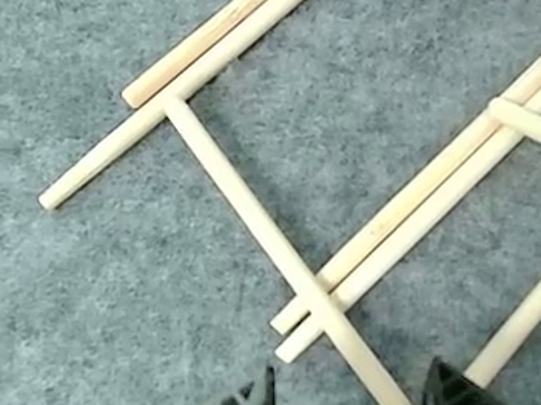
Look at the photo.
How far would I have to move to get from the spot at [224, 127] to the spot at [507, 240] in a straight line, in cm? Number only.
7.8
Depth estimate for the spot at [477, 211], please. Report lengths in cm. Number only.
16.4
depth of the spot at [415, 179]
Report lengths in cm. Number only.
16.8
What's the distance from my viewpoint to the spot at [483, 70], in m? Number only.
0.175
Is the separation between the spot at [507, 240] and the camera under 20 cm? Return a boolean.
True
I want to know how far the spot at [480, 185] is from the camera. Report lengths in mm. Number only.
166
